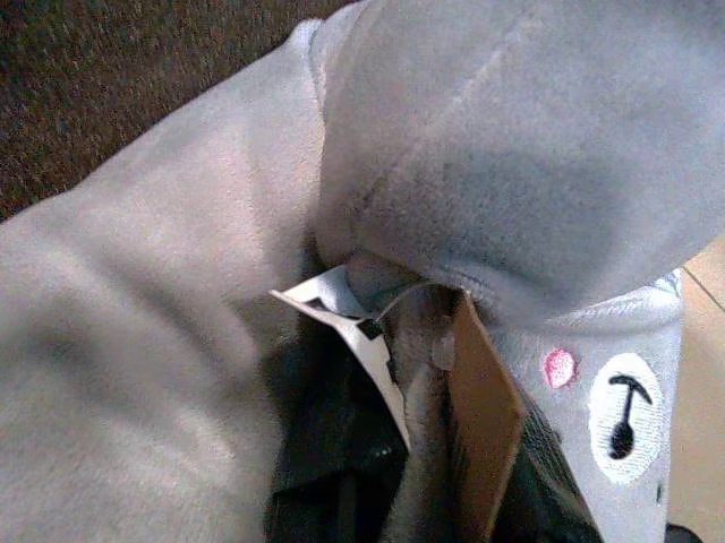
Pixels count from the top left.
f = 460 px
Looking through the camera, pixel 118,388 is about 0.076m away.
Pixel 313,240 and pixel 547,492 differ in depth, and the closer of them is pixel 547,492.
Seen from the camera, pixel 306,122 lies at a depth of 0.094m.
The estimated depth of pixel 94,306 from the camera is 0.079m.
The segment joining pixel 112,396 and pixel 357,26 has a length of 0.078m.
From the lens, pixel 112,396 is about 0.075m away.
